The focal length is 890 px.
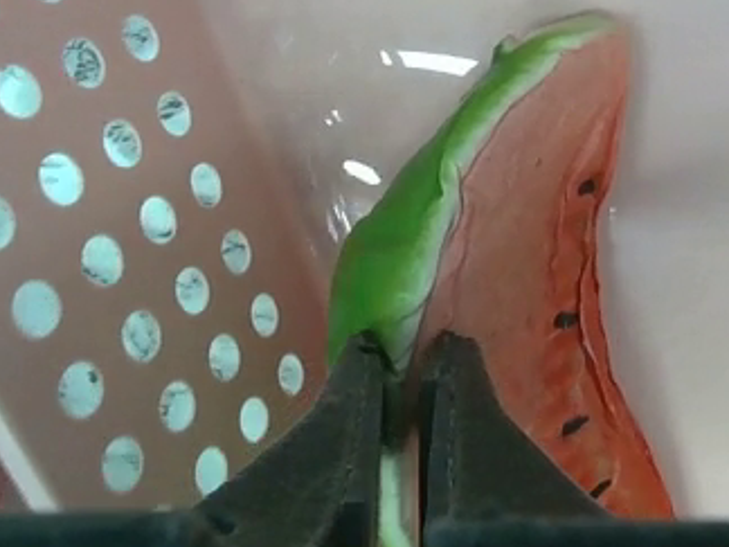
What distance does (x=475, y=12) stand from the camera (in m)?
0.158

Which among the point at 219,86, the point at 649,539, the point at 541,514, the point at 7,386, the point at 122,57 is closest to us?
the point at 649,539

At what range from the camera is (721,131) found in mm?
153

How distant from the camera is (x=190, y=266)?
0.166 m

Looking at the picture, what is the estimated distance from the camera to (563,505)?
0.079 meters

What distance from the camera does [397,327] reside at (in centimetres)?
13.9

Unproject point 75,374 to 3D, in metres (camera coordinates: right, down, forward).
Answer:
(-0.045, 0.016, 0.143)

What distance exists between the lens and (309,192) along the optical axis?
18.9cm

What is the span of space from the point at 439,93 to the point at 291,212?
44 millimetres

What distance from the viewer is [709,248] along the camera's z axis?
0.538ft

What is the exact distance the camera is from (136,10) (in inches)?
6.34

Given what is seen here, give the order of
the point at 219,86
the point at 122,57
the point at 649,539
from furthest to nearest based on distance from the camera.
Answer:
the point at 219,86
the point at 122,57
the point at 649,539

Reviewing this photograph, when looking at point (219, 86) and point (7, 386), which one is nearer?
point (7, 386)

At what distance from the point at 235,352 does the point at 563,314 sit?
0.063 m

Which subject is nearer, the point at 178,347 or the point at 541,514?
the point at 541,514

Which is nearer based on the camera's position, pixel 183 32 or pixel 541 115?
pixel 541 115

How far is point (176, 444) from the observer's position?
0.521ft

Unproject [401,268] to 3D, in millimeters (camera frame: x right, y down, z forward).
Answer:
(6, -1, 140)

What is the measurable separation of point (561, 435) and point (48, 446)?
0.302 feet

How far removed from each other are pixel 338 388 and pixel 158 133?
0.226ft

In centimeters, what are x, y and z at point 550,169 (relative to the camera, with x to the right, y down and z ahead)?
(3.2, -1.8, 15.0)

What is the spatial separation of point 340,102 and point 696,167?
70 millimetres
